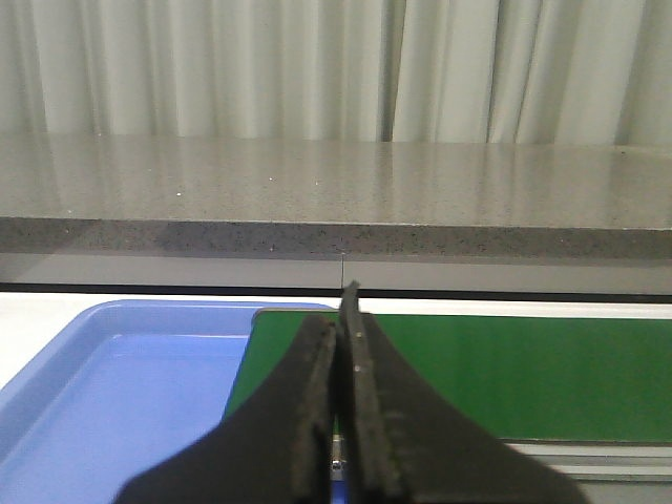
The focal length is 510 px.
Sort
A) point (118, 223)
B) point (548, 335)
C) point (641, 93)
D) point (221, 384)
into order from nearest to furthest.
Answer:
point (548, 335) → point (221, 384) → point (118, 223) → point (641, 93)

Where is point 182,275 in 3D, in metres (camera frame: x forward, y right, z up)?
(0.620, -0.186, -0.056)

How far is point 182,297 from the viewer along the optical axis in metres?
0.616

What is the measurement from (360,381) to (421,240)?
0.522 m

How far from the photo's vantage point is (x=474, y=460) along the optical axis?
6.2 centimetres

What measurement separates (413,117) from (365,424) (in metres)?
1.118

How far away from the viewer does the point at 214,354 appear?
0.498 metres

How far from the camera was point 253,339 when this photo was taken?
0.400 m

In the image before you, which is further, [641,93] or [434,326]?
[641,93]

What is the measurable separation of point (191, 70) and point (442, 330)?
2.900ft

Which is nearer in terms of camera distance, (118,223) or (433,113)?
(118,223)

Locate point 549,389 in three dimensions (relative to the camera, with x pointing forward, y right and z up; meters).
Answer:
(0.359, 0.147, -0.111)

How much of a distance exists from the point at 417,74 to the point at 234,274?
2.266ft

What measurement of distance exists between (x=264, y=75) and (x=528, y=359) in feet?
2.908

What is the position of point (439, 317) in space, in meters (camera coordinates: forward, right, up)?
(0.447, 0.089, -0.077)

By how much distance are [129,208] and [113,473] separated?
0.349 m

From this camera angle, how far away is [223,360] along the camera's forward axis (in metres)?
0.489

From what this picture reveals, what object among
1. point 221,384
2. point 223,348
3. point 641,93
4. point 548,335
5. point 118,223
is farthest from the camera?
point 641,93

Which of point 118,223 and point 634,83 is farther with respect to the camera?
point 634,83

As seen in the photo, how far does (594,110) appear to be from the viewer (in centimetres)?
115.3

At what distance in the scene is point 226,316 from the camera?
0.527 metres

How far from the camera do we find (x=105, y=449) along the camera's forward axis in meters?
0.377

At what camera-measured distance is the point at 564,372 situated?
0.377m
